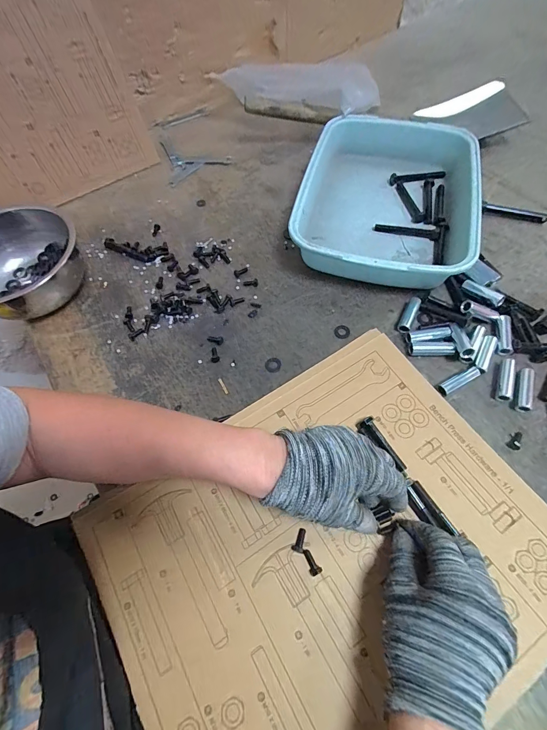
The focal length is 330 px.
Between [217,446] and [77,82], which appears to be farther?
[77,82]

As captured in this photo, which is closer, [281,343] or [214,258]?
[281,343]

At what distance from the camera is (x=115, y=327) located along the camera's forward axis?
0.432m

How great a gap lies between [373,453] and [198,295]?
310 mm

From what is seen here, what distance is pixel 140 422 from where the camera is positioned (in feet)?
0.862

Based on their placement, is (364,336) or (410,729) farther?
(364,336)

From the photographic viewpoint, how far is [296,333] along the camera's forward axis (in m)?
0.421

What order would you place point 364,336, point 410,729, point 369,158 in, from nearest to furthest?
point 410,729 → point 364,336 → point 369,158

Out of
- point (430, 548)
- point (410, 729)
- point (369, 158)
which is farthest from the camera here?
point (369, 158)

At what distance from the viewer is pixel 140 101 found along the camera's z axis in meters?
0.646

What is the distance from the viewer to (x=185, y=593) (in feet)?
0.923

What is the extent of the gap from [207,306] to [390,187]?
393 mm

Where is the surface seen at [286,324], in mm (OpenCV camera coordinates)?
(17, -53, 428)

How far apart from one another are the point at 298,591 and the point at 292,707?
0.072m

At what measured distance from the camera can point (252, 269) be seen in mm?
468

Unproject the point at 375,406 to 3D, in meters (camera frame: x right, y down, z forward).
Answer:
(0.111, 0.045, 0.356)

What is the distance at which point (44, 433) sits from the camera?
0.829ft

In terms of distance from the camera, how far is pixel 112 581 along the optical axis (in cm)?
28.5

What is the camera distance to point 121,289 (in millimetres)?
466

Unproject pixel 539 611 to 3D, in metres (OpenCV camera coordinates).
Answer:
(0.217, 0.201, 0.266)

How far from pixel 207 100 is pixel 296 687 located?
94.5cm

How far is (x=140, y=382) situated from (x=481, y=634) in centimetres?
37.7

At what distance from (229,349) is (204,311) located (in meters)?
0.071
